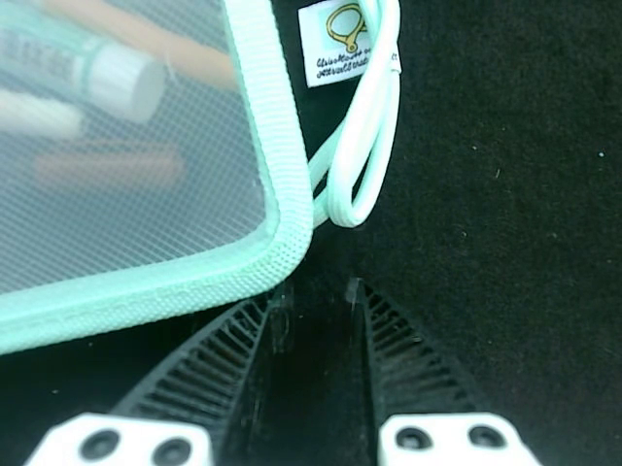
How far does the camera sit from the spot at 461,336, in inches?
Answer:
6 in
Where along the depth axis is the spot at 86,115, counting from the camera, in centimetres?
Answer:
14 cm
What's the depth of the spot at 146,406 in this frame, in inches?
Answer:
3 in
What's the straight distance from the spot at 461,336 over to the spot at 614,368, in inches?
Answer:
2 in
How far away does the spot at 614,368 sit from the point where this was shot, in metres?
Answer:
0.15 m
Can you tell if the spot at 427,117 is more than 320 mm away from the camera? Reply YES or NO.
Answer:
NO
